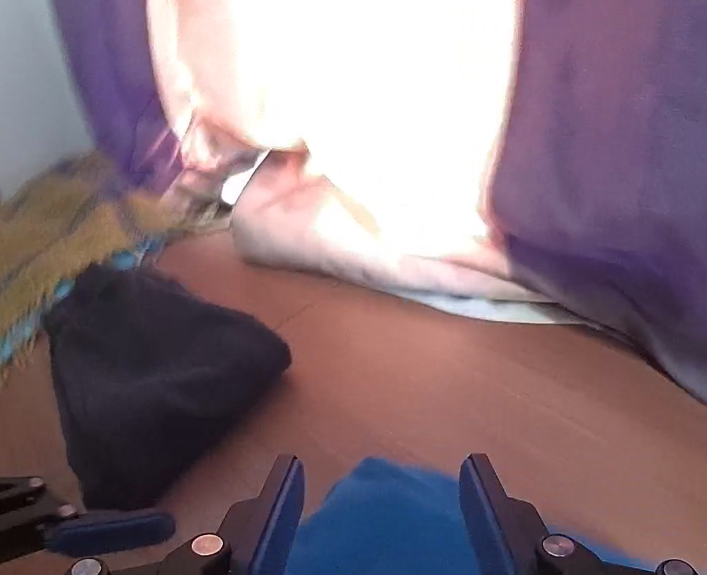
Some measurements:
Measured from the camera, pixel 167,353 is 11.2 in away.
Relative to pixel 152,503, pixel 281,65 is further back by 5.7 in.
Comparing pixel 276,292 and pixel 588,138, the smaller distance from the camera belongs to pixel 588,138.
Pixel 114,58 appears at a camera distance of 22.1 in.
Pixel 351,450 appears at a camera distance of 10.6 in.
